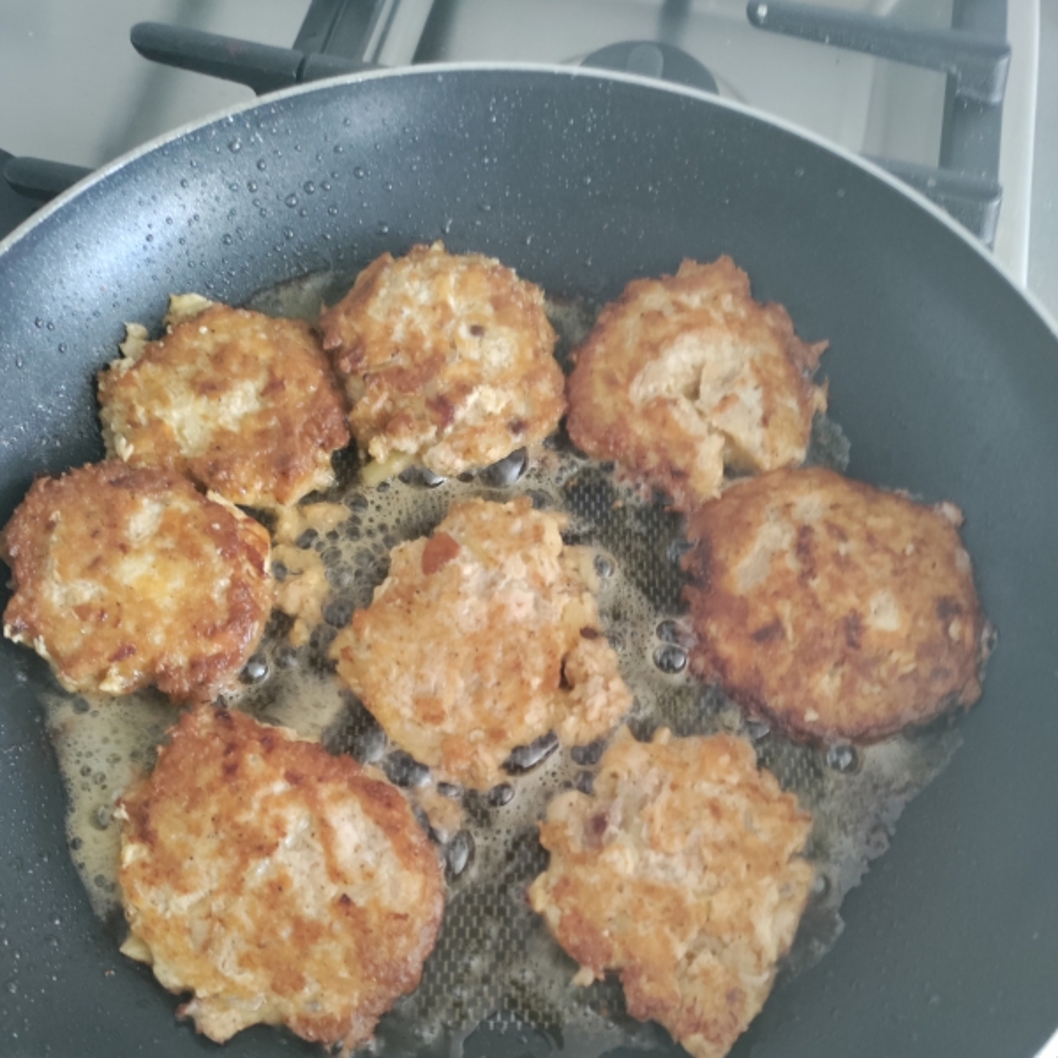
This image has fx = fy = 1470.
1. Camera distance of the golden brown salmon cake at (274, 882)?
It's roughly 13.4 inches from the lens.
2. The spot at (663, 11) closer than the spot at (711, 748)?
no
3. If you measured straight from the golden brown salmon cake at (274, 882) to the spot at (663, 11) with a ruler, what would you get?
That's roughly 11.4 inches.
